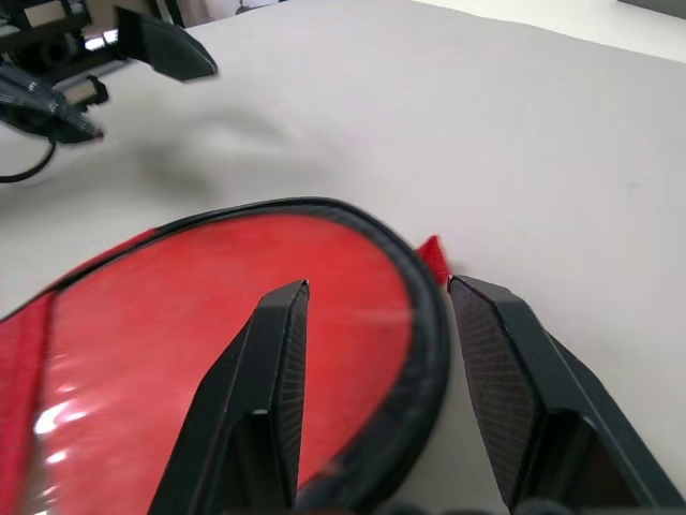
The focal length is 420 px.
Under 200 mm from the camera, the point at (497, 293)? yes
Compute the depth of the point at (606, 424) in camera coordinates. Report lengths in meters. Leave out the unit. 0.06
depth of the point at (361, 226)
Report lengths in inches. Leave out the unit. 9
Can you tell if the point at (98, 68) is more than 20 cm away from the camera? yes
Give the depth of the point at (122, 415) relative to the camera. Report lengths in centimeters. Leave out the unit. 17
